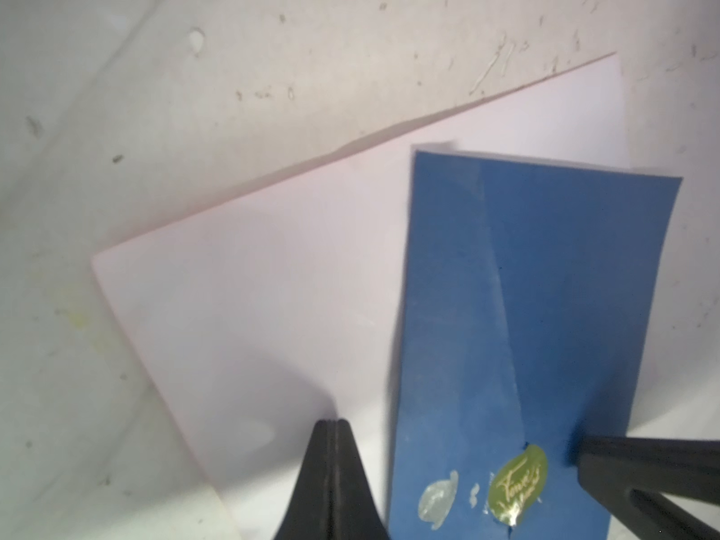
Which would the camera see as farther away: the envelope located at (540, 303) or the pale letter paper located at (260, 281)?
1. the pale letter paper
2. the envelope
2. the envelope

Depth of the spot at (591, 222) from the viewer?
1. 0.12 meters
2. 0.05 meters
3. 0.02 meters
1. 0.12 meters

I need the actual distance from the envelope located at (540, 303) to the pale letter paper located at (260, 281), not the on-screen one.
1. 0.10 meters
2. 0.41 meters
3. 0.83 meters
4. 0.20 meters
1. 0.10 meters

Distance of the spot at (540, 217) from the lens?
1. 0.11 meters
2. 0.05 meters
3. 0.45 meters
4. 0.22 meters
1. 0.11 meters

Of the spot at (591, 468) and the spot at (340, 115), which has the smaller depth?
1. the spot at (340, 115)
2. the spot at (591, 468)
1. the spot at (340, 115)

How far do you reckon the spot at (591, 222) is from the spot at (434, 430)?
1. 0.06 meters
2. 0.09 meters
2. 0.09 meters

depth from camera for the spot at (438, 323)
1. 0.10 meters
2. 0.19 meters
3. 0.03 meters
4. 0.05 meters
1. 0.10 meters

At what distance from the camera does the spot at (434, 430) appear?
1. 0.11 meters
2. 0.19 meters
1. 0.11 meters

